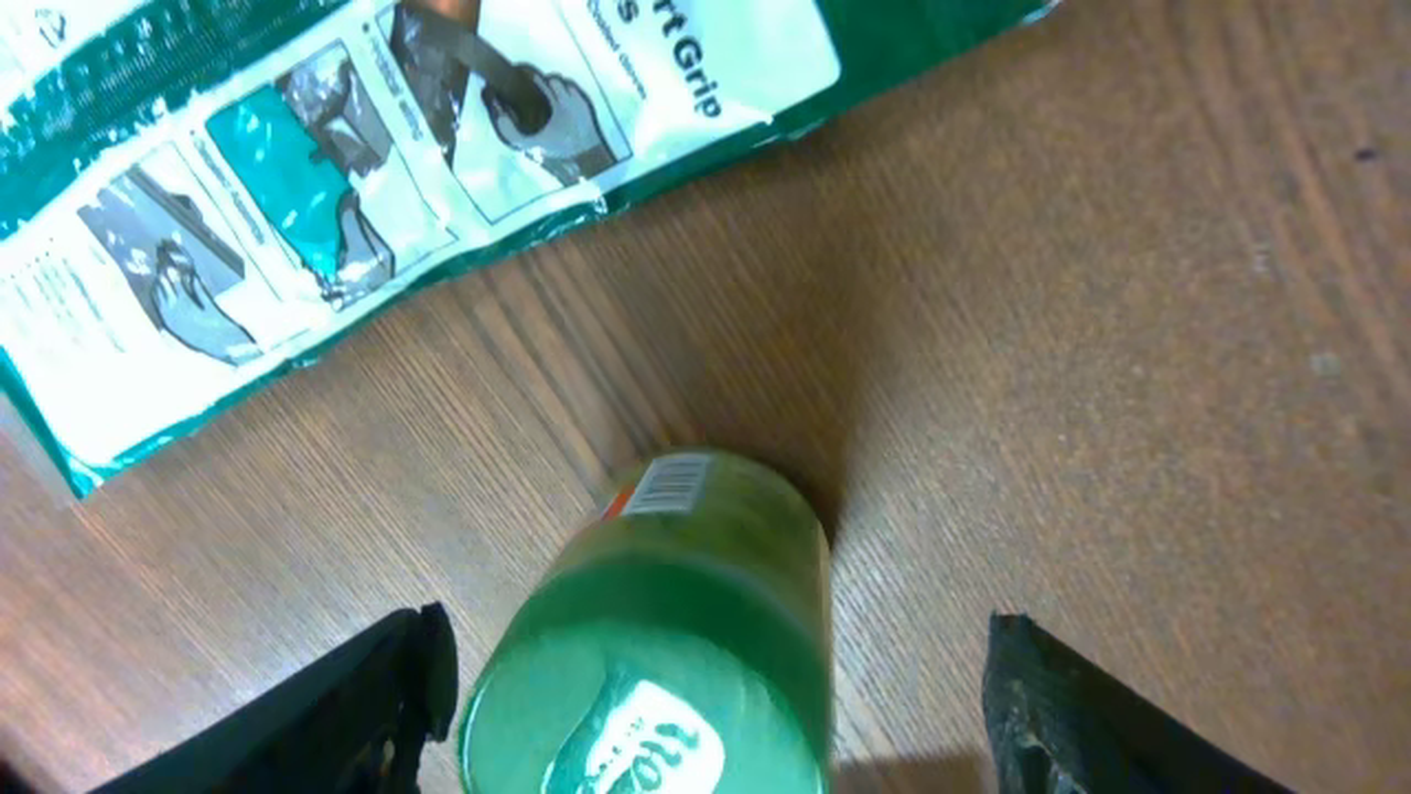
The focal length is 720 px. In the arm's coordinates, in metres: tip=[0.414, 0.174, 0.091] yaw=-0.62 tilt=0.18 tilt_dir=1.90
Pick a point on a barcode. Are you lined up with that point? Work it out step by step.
Barcode: at (669, 488)
Where the gripper would land: (755, 412)
Offset right in the picture ≈ -0.017 m
Offset up in the picture ≈ -0.009 m
Picture right, in the arm's axes = (cos(yaw), sin(yaw)) = (cos(-0.62), sin(-0.62)) = (0.814, -0.581)
Picture up, in the arm's axes = (-sin(yaw), cos(yaw)) = (0.581, 0.814)
Move = offset right × picture right + offset up × picture up = -0.017 × (0.814, -0.581) + (-0.009) × (0.581, 0.814) = (-0.019, 0.003) m
Goal = tip + move = (0.414, 0.174) + (-0.019, 0.003) = (0.395, 0.177) m
Length of the move = √((-0.019)² + 0.003²) = 0.019 m
Lined up (within 0.02 m)? 0.019 < 0.02, so yes
